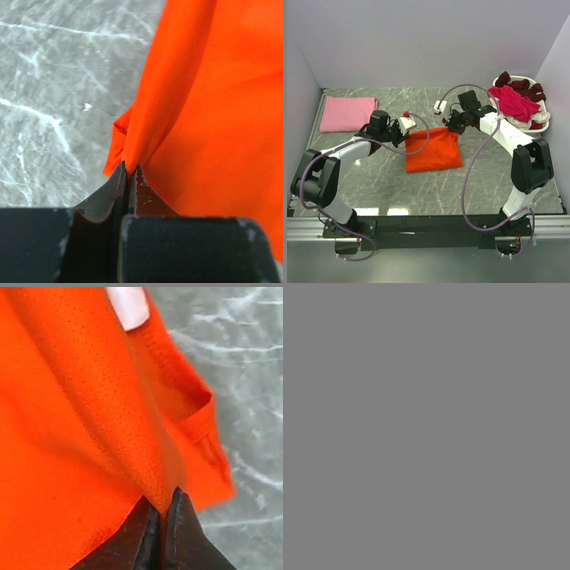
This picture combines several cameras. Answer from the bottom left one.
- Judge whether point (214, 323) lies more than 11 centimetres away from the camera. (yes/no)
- Yes.
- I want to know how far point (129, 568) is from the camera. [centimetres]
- In this image, the depth of point (129, 568) is roughly 8.7 centimetres.
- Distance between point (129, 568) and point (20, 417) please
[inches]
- The distance separating point (129, 568) and point (20, 417) is roughly 5.2 inches.
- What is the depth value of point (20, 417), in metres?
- Looking through the camera, point (20, 417) is about 0.206 metres away.
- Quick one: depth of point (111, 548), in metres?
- From the viewpoint of this photo, point (111, 548) is 0.098 metres away.
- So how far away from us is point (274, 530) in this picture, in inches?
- Point (274, 530) lies at roughly 10.7 inches from the camera.
